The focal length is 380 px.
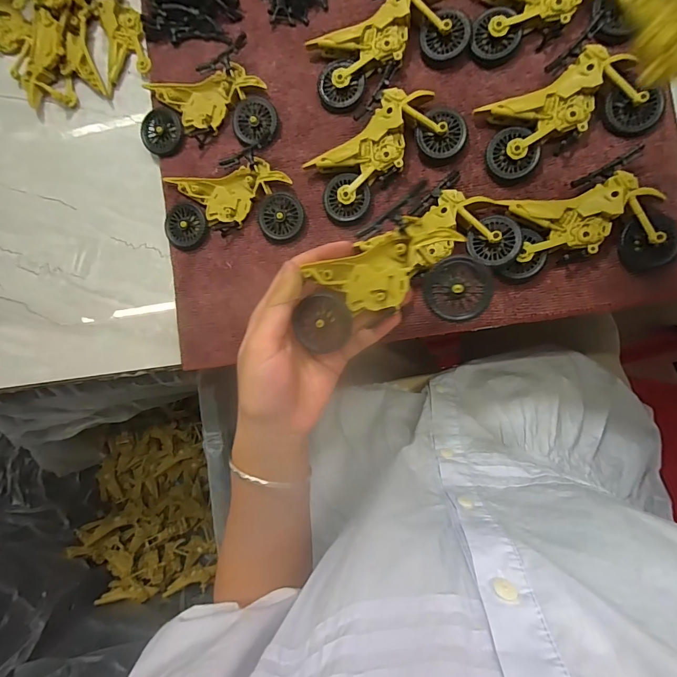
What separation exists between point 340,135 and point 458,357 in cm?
40.5

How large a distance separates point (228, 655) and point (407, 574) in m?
0.102

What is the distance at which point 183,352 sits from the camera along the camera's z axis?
1.054 ft

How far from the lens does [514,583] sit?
196mm

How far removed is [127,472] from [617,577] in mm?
806

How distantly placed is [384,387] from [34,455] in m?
0.545

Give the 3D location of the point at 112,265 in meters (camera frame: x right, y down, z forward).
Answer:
(-0.202, -0.065, 0.343)

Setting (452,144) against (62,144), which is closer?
(452,144)

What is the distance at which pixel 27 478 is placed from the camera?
61.4cm

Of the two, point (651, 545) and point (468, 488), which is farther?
point (468, 488)

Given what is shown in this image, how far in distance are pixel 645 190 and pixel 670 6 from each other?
0.449 feet

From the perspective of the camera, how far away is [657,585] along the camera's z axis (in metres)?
0.183

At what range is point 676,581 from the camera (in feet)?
0.605

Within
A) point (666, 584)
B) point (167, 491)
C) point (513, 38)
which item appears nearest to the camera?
point (666, 584)

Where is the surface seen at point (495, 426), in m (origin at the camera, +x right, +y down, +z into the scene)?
(0.150, 0.083, 0.365)

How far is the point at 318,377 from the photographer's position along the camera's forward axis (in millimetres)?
261

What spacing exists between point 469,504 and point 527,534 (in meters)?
0.049

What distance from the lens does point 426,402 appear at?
395 millimetres

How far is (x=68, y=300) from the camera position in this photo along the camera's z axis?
349 millimetres

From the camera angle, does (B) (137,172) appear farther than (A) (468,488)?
Yes

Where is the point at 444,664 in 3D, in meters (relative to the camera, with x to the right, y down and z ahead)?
(0.046, 0.141, 0.166)

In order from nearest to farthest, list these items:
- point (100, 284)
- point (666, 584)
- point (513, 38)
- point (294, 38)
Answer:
point (666, 584) → point (513, 38) → point (294, 38) → point (100, 284)

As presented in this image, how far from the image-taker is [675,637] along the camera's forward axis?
15.9 centimetres
